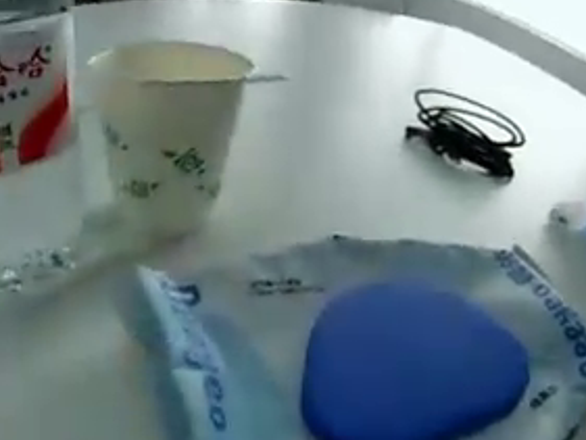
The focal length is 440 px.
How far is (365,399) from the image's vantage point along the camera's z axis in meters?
0.144

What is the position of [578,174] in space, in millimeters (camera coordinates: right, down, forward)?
(284, -58, 373)

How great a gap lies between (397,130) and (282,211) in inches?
6.26

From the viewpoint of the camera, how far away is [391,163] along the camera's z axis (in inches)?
11.84

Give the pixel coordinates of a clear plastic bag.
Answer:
(222, 397)

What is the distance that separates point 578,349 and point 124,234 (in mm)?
235

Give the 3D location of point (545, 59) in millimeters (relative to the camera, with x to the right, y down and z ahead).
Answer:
(1307, -882, 1916)

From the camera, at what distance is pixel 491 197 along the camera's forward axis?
0.961ft

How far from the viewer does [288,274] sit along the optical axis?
0.653 ft

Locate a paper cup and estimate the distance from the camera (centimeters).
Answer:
[165, 128], 17.1 centimeters

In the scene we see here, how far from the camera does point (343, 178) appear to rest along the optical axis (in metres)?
0.275

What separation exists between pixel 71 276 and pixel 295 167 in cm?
15.0

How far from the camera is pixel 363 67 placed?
1.555 ft

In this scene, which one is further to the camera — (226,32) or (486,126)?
(226,32)

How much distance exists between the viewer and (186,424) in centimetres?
12.9

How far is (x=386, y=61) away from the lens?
0.518 metres

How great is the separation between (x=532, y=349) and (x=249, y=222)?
15.7 centimetres

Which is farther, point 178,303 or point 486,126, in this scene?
point 486,126
